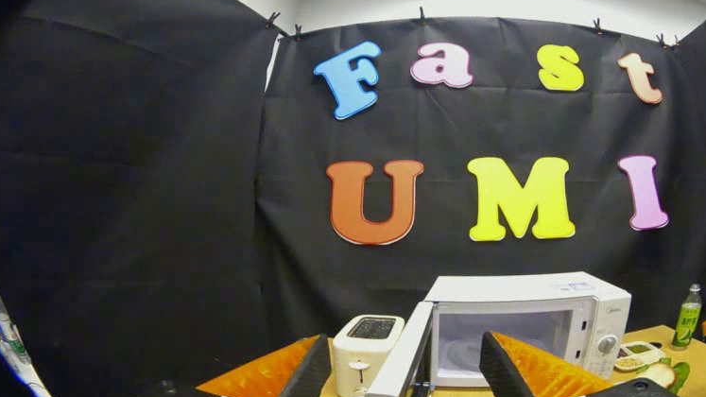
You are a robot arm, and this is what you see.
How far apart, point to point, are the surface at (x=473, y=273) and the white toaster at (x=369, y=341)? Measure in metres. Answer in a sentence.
In the real scene, the surface at (x=473, y=273) and the white toaster at (x=369, y=341) are separated by 0.492 m, point to point.
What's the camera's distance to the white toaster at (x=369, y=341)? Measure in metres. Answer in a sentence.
From the lens, the white toaster at (x=369, y=341) is about 0.501 m away.
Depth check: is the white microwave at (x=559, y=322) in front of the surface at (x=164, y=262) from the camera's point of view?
Yep
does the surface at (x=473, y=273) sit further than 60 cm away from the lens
Yep
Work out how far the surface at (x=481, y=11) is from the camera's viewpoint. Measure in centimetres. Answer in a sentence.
Along the camera's viewing axis, the surface at (x=481, y=11) is 102.1 cm out.
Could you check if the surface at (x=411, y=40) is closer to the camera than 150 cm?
Yep
